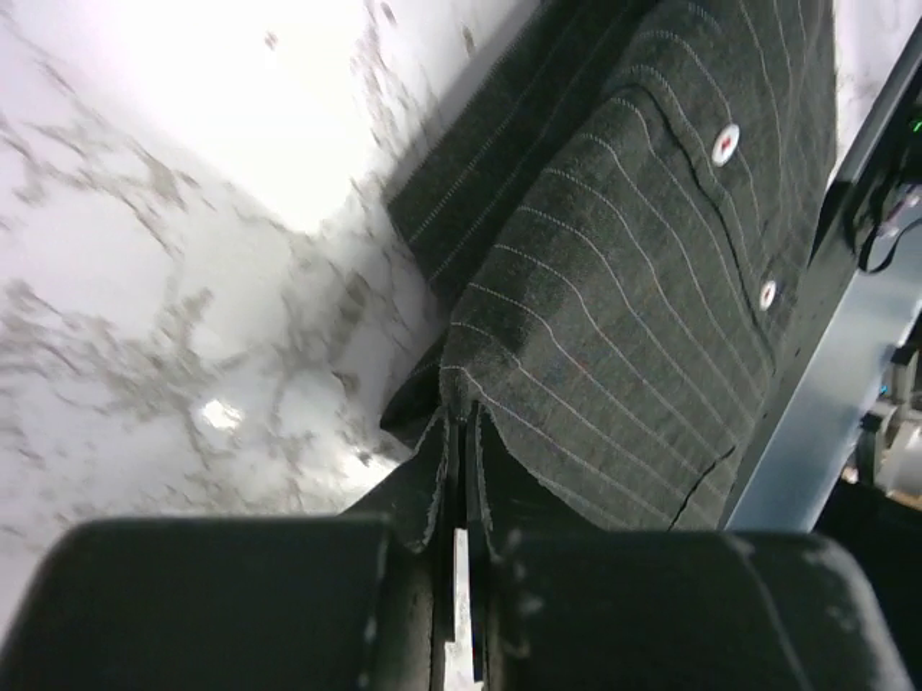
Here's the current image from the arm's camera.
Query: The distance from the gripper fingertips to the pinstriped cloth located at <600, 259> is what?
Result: Around 67 mm.
